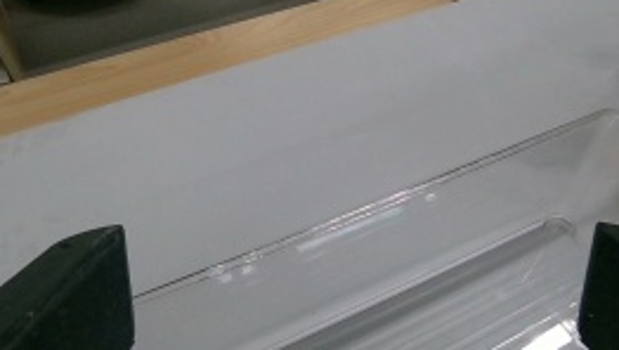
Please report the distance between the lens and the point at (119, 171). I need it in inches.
12.7 inches, roughly.
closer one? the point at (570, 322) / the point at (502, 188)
It looks like the point at (570, 322) is nearer.
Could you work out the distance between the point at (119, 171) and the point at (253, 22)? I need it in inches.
The distance is about 8.9 inches.
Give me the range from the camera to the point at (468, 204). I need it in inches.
I'd say 11.9 inches.
